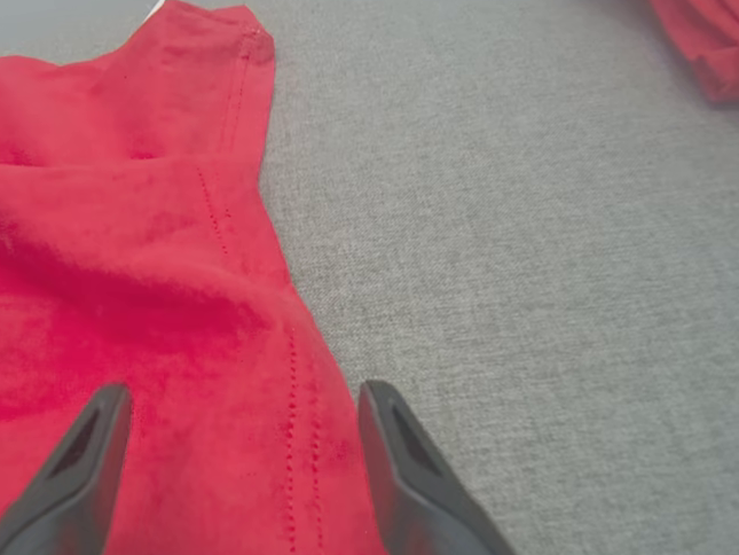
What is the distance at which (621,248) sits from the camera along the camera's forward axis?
6.79 inches

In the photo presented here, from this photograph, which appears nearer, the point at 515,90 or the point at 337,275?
the point at 337,275

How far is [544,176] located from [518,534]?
0.369 ft

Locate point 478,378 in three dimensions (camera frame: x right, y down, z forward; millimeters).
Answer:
(25, 25, 143)

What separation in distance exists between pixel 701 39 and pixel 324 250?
0.151 m

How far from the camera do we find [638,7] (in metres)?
0.272

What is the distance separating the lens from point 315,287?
16.1 centimetres

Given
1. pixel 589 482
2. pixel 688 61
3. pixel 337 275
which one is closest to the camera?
pixel 589 482

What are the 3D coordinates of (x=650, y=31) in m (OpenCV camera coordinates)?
(0.104, -0.093, 0.255)

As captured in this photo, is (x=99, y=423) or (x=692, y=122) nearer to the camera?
(x=99, y=423)

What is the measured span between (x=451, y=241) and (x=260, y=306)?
0.066 metres

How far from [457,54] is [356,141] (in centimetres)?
7.0

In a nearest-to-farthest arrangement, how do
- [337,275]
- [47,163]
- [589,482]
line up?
1. [589,482]
2. [337,275]
3. [47,163]

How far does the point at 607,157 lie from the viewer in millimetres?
199

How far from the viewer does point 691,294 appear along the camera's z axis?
6.40 inches

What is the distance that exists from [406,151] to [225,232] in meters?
0.073

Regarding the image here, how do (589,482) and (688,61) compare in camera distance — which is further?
(688,61)

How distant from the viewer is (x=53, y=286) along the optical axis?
0.145 metres

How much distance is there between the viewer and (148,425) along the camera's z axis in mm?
127

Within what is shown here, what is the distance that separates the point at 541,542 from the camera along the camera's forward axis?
11.9 cm

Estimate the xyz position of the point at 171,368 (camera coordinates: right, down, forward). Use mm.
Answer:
(-50, 23, 135)

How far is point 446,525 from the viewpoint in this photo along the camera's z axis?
0.239ft

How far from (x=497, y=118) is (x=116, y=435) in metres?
0.173
